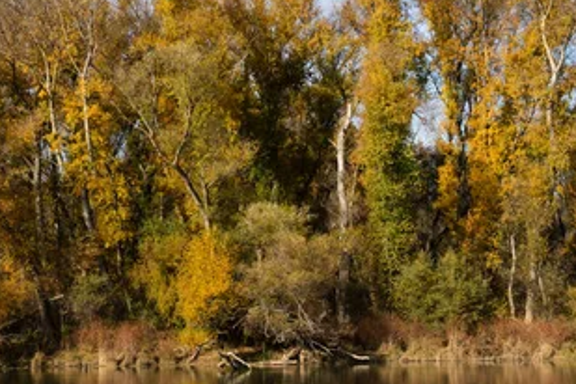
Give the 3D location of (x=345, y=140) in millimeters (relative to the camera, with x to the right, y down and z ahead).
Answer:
(2654, -2351, 50538)

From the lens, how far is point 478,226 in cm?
4830

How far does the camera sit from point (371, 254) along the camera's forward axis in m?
47.3

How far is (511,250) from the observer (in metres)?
46.8

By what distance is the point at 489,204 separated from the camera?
4820 centimetres

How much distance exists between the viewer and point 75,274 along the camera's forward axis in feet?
153

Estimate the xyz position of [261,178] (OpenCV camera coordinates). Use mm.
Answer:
(-1198, -644, 50960)

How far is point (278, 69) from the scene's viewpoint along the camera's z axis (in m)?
52.0

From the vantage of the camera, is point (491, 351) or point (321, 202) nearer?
point (491, 351)

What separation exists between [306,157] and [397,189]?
7.16 meters

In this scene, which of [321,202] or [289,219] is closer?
[289,219]

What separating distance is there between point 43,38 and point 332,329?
17.7 meters

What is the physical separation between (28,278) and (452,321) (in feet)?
57.0

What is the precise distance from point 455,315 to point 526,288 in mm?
3506

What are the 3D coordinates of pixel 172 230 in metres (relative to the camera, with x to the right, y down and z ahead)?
(-4.92, 1.63, 47.22)

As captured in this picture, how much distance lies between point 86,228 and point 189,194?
4.79 meters

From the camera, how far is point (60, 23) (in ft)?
157

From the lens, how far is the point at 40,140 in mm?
47760

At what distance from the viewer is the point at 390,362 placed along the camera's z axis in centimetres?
4460

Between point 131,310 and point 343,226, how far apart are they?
970 cm
